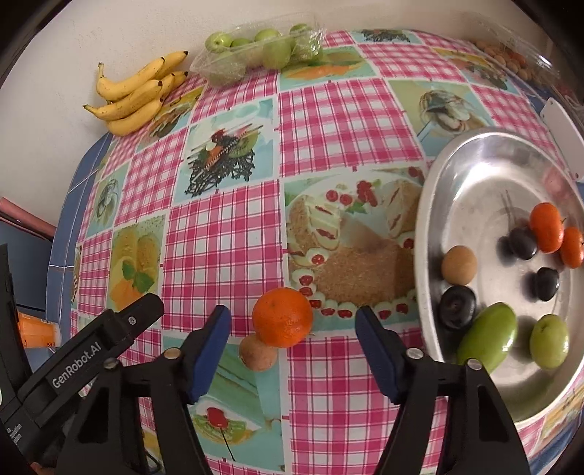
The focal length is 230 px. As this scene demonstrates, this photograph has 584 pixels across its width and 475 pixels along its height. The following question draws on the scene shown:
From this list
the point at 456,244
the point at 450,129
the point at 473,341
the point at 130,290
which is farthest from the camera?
the point at 130,290

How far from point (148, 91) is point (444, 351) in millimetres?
489

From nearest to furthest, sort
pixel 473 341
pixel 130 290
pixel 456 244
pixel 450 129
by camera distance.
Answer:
pixel 473 341
pixel 456 244
pixel 450 129
pixel 130 290

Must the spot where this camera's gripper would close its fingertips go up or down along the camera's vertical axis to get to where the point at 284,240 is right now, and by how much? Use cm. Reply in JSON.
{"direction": "up", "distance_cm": 4.4}

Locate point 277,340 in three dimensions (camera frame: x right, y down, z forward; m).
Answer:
(-0.008, 0.052, 0.124)

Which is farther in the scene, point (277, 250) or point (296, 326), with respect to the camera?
point (277, 250)

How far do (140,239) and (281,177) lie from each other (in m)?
0.177

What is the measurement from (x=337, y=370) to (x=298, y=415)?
4.6 cm

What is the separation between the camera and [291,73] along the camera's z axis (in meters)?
0.222

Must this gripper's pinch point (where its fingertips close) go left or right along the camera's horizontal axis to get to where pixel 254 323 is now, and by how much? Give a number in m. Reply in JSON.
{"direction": "left", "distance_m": 0.023}

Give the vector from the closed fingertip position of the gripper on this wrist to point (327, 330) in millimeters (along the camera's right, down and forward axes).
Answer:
(23, 17, 14)

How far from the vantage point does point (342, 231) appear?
0.157 m

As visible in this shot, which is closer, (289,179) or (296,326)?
(296,326)

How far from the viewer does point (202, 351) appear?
77 millimetres

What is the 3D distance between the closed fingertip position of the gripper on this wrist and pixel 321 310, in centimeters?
2.7

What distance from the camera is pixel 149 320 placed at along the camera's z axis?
121 millimetres

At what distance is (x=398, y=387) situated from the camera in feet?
0.197

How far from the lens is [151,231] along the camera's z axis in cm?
21.4

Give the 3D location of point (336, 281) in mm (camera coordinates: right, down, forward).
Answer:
(31, 21, 150)

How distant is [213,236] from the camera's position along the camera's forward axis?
7.35 inches

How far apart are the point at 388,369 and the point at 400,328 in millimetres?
72

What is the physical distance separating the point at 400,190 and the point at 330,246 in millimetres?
70

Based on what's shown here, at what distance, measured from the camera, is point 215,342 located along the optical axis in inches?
3.53

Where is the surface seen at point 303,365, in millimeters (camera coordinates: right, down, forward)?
(9, 79, 140)

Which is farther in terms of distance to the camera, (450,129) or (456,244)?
(450,129)

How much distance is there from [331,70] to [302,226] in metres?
0.212

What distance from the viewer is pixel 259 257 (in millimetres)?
170
